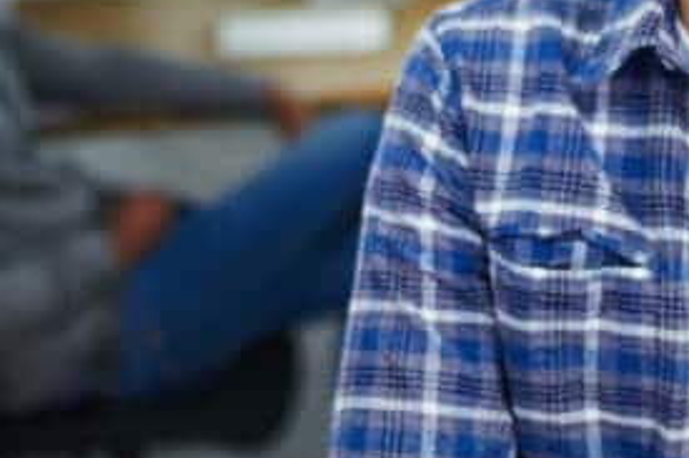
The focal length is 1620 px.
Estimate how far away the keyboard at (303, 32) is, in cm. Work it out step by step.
Opposite edges: (213, 35), (394, 27)
True span ≈ 28.7 cm
Span in pixels = √((394 - 213)² + (35 - 27)²) = 181 px
Distance = focal length · true span / span in pixels = 1620 · 28.7 / 181 = 256.9 cm
